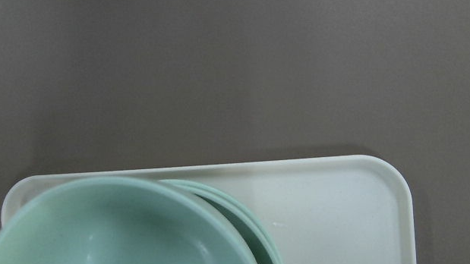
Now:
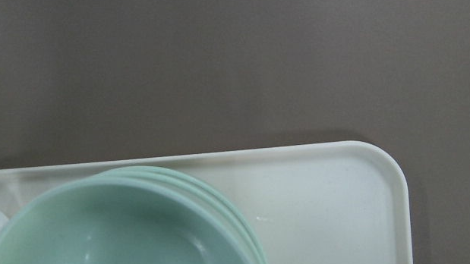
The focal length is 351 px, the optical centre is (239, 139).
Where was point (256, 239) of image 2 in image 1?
[271, 243]
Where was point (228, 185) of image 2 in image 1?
[246, 194]
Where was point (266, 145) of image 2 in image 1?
[282, 157]
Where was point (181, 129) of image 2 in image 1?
[204, 142]
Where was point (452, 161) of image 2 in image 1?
[454, 174]
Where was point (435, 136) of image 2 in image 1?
[438, 151]
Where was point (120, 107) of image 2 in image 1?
[148, 121]
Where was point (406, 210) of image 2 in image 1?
[411, 219]
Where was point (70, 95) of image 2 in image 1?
[103, 110]
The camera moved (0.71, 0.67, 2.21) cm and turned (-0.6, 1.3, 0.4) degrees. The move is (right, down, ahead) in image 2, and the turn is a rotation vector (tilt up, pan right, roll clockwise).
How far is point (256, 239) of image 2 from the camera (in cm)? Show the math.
Match in image 1: (271, 243)
Lens distortion: small
Without the rotation = (271, 243) rotated by (0.6, -1.3, -0.4) degrees = (264, 239)
Shift in x = 264 - 256 = 8 px, too small to triangulate
Depth ≈ 23.3 cm
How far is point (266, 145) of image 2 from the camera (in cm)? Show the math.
Match in image 1: (282, 157)
Lens distortion: small
Without the rotation = (282, 157) rotated by (0.6, -1.3, -0.4) degrees = (274, 153)
Shift in x = 274 - 266 = 8 px, too small to triangulate
Depth ≈ 23.3 cm
